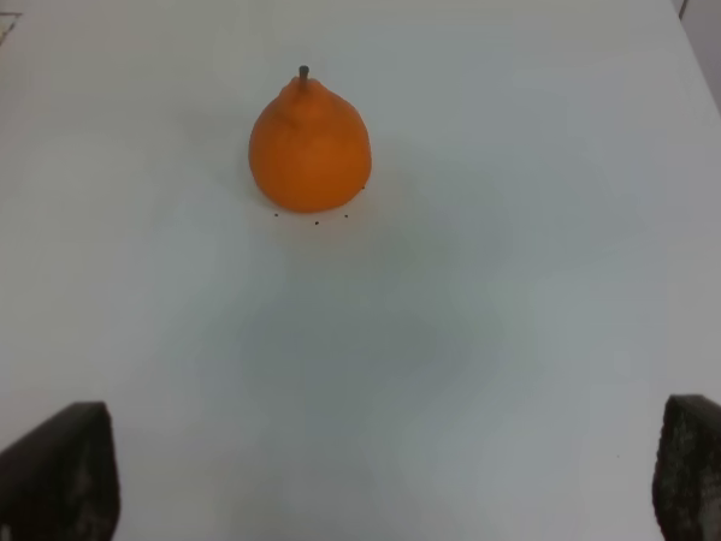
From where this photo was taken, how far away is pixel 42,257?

I'd say 452 mm.

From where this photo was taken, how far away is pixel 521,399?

I'd say 404 mm.

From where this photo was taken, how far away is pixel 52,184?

I'd say 493 mm.

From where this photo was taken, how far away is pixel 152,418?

I'd say 386 mm.

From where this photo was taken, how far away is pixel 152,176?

I'd say 503 mm.

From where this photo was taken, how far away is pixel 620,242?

I'd say 484 mm.

